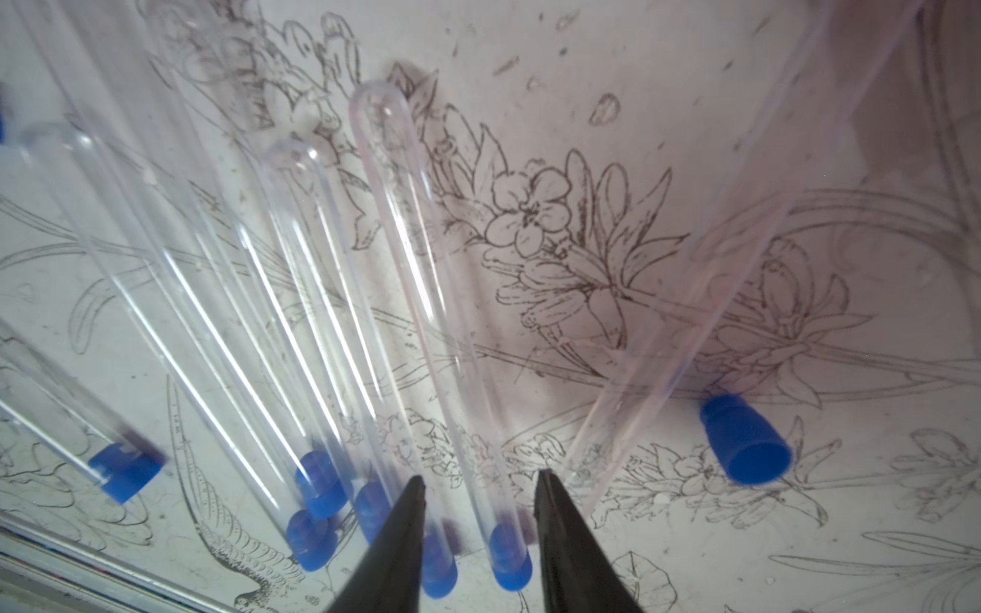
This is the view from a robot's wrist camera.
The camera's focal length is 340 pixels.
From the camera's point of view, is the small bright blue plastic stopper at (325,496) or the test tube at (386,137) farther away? The small bright blue plastic stopper is the more distant one.
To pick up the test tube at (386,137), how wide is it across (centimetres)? It measures about 1.7 centimetres.
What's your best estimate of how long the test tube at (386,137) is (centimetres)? I'd guess 16.1 centimetres.
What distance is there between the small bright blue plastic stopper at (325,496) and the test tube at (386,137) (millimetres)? They're about 117 millimetres apart.
